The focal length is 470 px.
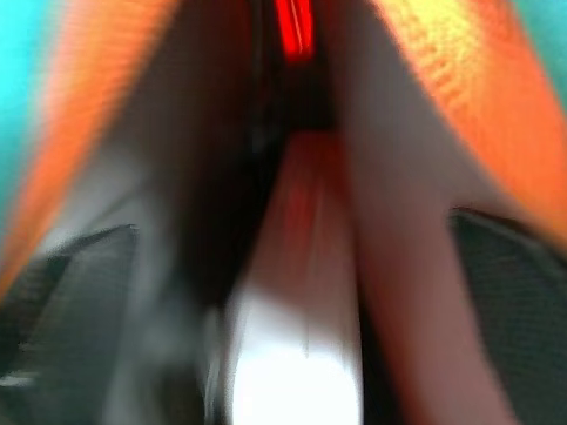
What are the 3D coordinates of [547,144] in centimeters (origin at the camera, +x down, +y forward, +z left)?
(-1.0, 7.1, -3.9)

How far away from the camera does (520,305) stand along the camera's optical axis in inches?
3.09

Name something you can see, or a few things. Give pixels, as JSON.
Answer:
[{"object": "white box", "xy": [295, 397]}]

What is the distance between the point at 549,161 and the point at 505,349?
1.32 inches

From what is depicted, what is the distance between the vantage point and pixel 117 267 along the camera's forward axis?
0.09m

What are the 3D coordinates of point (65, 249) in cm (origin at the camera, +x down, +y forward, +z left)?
(0.6, 7.7, 3.7)

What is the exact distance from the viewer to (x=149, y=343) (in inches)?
4.52

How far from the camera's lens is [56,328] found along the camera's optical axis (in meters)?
0.07

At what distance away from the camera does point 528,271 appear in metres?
0.08

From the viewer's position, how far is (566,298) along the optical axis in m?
0.07

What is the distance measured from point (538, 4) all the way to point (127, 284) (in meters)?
0.09

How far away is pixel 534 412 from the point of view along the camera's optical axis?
0.08 m

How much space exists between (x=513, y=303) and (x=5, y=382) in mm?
78

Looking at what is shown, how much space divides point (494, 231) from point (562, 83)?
29 millimetres

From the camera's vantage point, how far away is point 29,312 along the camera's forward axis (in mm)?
62

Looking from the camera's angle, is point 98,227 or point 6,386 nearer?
point 6,386
